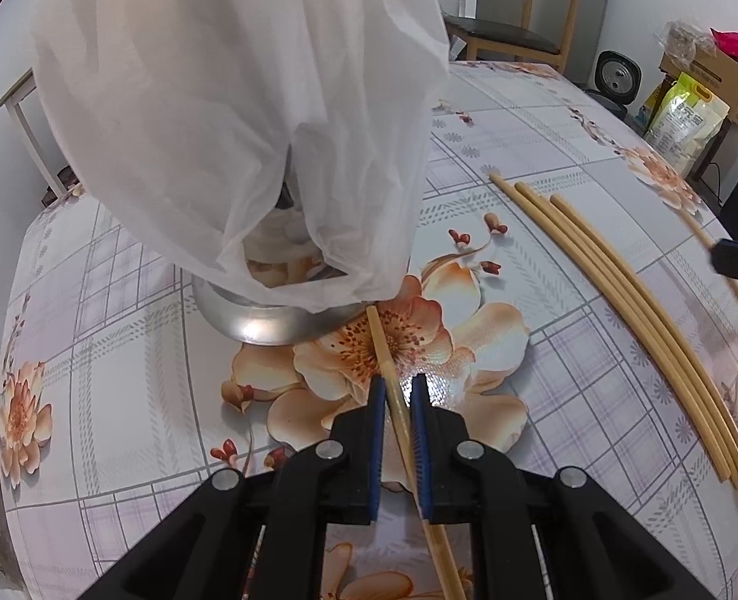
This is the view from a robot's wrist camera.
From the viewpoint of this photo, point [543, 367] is 12.8 cm away.
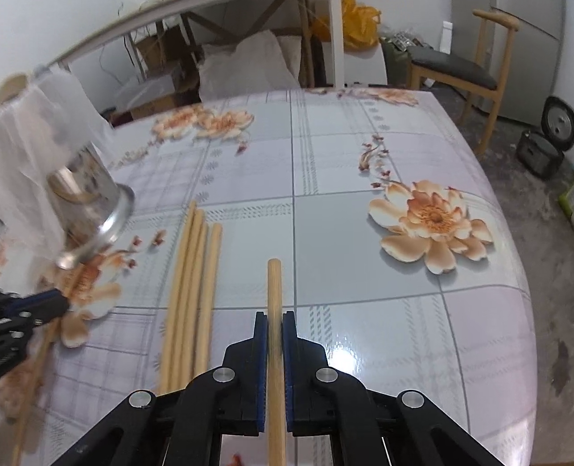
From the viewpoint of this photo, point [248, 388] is 7.1 cm away.
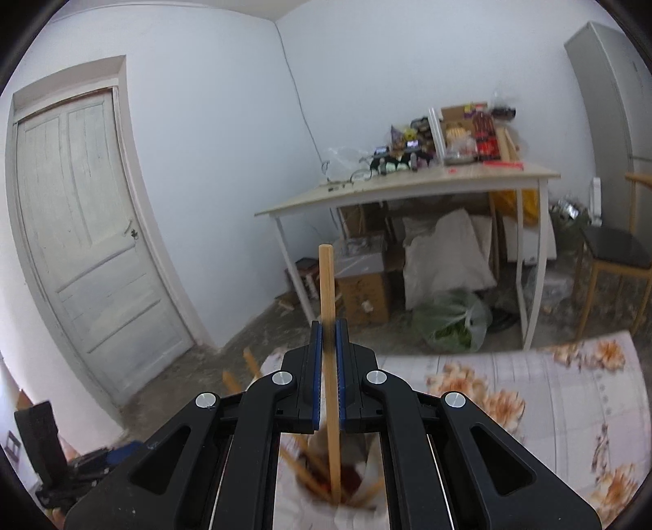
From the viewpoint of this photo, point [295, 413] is 6.6 cm away.
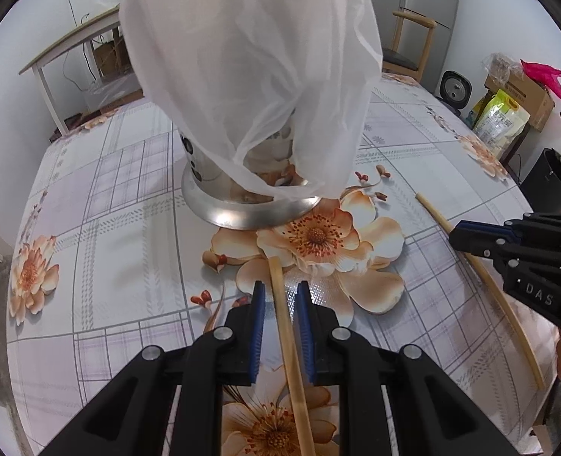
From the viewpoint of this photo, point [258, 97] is 7.9 cm away.
